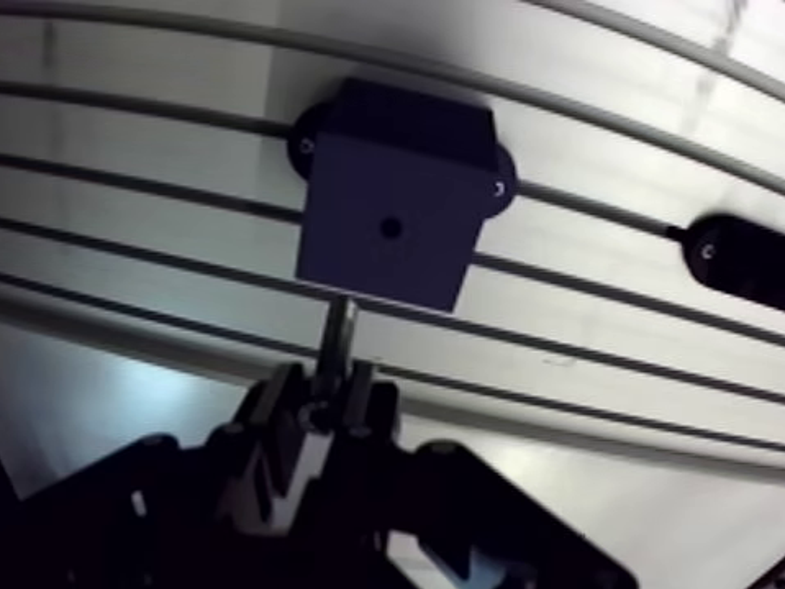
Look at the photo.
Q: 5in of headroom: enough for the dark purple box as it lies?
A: yep
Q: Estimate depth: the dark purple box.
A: It's 9.8in away.
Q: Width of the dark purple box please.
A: It measures about 2.9in.
